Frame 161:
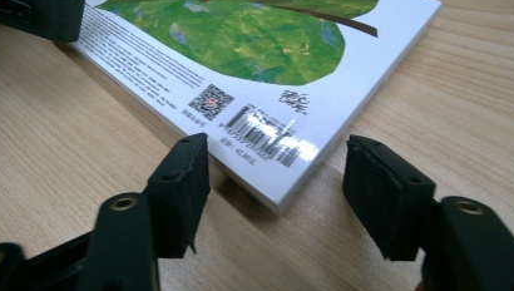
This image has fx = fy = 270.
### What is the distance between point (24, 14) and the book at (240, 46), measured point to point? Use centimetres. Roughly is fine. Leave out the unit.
10

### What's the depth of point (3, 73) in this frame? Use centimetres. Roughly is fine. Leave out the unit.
15

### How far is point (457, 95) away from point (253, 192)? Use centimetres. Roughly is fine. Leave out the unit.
10

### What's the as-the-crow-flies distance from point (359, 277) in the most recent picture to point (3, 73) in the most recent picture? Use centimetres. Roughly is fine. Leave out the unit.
21

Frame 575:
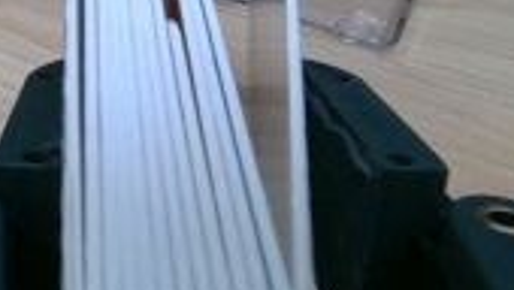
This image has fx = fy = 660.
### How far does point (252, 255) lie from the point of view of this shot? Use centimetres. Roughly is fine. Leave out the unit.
6

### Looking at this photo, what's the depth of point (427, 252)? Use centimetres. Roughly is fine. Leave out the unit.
8

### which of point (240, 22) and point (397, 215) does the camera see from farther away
point (240, 22)

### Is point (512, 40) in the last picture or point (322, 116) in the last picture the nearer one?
point (322, 116) in the last picture

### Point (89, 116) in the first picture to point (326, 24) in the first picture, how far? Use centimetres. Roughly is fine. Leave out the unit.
13

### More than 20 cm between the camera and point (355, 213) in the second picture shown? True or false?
false

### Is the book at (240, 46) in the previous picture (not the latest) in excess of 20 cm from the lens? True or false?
false

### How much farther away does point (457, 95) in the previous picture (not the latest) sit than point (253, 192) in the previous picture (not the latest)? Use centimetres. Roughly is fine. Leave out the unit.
3

